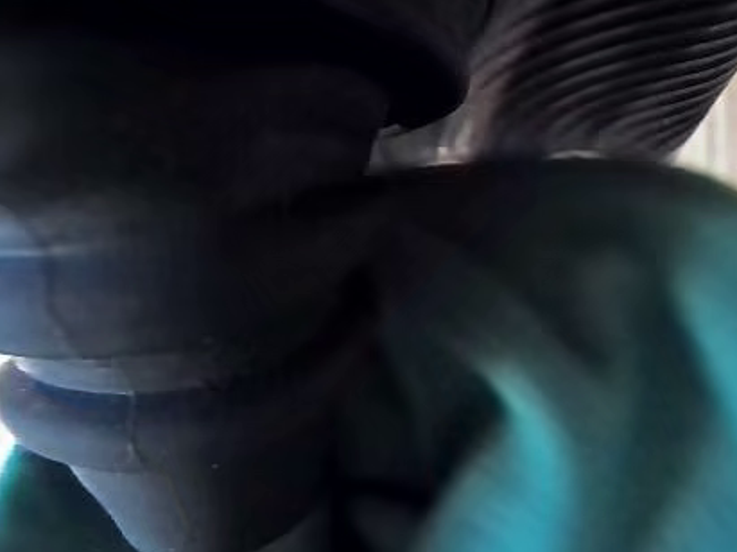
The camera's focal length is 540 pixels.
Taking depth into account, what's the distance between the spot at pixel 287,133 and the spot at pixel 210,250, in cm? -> about 1.4 cm
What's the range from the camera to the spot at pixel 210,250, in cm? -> about 5.5 cm
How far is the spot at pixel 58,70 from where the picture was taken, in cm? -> about 4.4 cm
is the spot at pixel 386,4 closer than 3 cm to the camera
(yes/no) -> no
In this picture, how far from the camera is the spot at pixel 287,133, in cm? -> about 5.5 cm
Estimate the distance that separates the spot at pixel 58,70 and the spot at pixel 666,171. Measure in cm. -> about 7.3 cm
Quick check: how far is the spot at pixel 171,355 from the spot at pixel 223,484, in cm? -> about 1.7 cm
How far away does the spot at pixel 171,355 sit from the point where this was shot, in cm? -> about 5.9 cm
